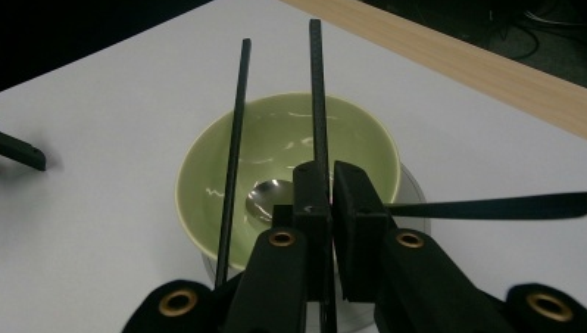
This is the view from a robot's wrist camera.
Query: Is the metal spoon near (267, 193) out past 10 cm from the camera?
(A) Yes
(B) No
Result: A
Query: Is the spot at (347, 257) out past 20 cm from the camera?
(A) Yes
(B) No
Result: B
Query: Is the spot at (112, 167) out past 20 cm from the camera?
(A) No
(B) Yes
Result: B
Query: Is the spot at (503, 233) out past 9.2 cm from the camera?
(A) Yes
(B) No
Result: A
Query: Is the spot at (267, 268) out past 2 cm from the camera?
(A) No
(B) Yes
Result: B
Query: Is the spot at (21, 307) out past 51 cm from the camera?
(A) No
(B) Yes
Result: A
